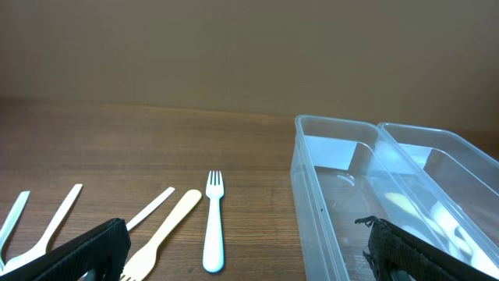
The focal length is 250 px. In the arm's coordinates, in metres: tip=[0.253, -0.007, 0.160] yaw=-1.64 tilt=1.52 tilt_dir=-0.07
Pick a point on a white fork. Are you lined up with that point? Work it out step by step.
White fork: pixel (214, 239)
Spot straight below the gripper: below the image
Gap right in the image ≈ -0.022 m
Gap up in the image ≈ 0.133 m
Image right, in the arm's axes = (cos(yaw), sin(yaw)) = (cos(-1.64), sin(-1.64)) = (-0.069, -0.998)
Image up, in the arm's axes = (-sin(yaw), cos(yaw)) = (0.998, -0.069)
Move = gap right * image right + gap up * image up = -0.022 * (-0.069, -0.998) + 0.133 * (0.998, -0.069) = (0.134, 0.013) m
New position = tip + move = (0.253, -0.007) + (0.134, 0.013) = (0.387, 0.006) m
Distance to move = sqrt(0.134^2 + 0.013^2) = 0.135 m
Lined up (within 0.02 m)? 0.135 >= 0.02, so no
